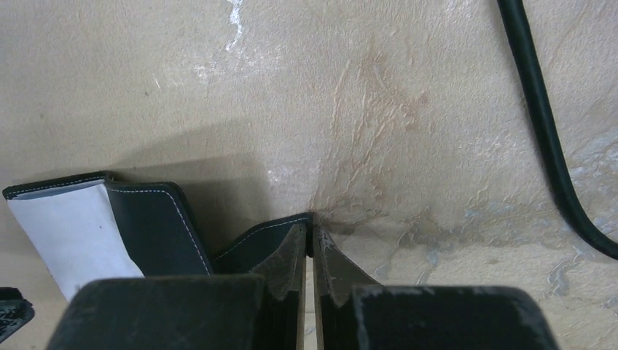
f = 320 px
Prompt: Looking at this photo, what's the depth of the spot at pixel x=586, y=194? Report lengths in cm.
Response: 12.2 cm

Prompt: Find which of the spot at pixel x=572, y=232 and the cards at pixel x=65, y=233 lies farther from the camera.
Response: The cards at pixel x=65, y=233

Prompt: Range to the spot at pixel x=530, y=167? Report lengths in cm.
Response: 12.4 cm

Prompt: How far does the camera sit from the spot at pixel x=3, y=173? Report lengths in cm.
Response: 19.0 cm

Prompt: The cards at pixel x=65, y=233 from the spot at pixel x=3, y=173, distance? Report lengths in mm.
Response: 62 mm

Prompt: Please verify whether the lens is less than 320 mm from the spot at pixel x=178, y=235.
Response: Yes

